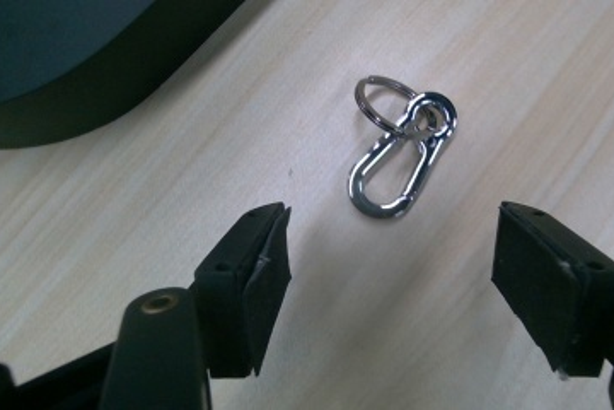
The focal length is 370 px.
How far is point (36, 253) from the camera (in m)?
0.13
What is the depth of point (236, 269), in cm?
6.8
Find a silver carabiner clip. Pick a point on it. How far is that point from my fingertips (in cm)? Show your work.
Where the fingertips would meet: at (388, 229), depth ~ 11.4 cm
Silver carabiner clip: at (427, 103), depth ~ 13.4 cm
Forward = object depth - fingertip depth = 13.4 - 11.4 = 2.0 cm
Right of the fingertips ~ 1.6 cm
Down from the fingertips ~ -4.4 cm
Straight-line distance = sqrt(forward**2 + right**2 + down**2) = sqrt(2.0**2 + 1.6**2 + (-4.4)**2) = 5.1 cm
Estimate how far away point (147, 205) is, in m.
0.13
